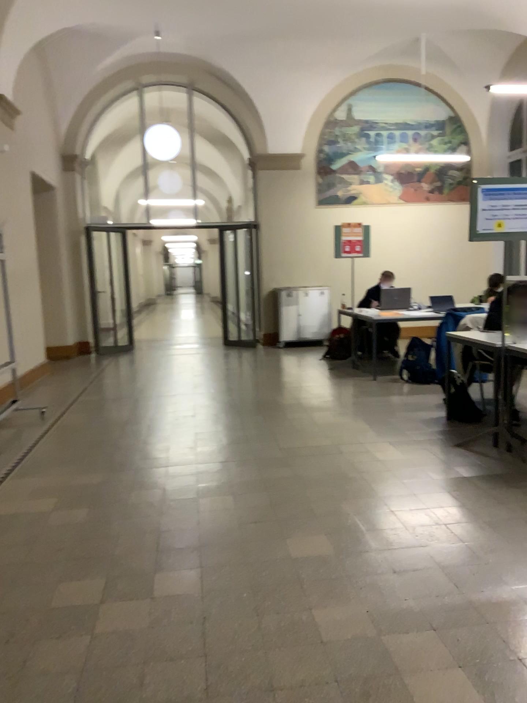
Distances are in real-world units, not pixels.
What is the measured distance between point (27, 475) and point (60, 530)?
3.09 feet

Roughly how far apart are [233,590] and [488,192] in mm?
2910

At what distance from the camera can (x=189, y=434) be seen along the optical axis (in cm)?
453

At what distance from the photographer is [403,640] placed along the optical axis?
198cm

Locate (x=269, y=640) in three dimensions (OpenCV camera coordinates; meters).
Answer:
(0.02, 1.01, 2.00)

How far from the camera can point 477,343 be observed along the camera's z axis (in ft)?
14.1

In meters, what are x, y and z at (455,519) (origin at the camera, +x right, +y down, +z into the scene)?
(0.96, 0.87, 2.91)

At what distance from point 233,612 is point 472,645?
84 cm

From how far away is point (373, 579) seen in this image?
2367 millimetres

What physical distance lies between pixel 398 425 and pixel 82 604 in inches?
116

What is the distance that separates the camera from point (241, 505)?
10.4ft

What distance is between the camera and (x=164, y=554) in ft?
8.71

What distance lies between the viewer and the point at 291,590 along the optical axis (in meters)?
2.31

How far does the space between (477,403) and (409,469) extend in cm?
130

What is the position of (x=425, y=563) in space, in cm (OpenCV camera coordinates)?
(69, 93, 249)

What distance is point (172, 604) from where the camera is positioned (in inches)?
88.7

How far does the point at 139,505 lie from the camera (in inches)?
127
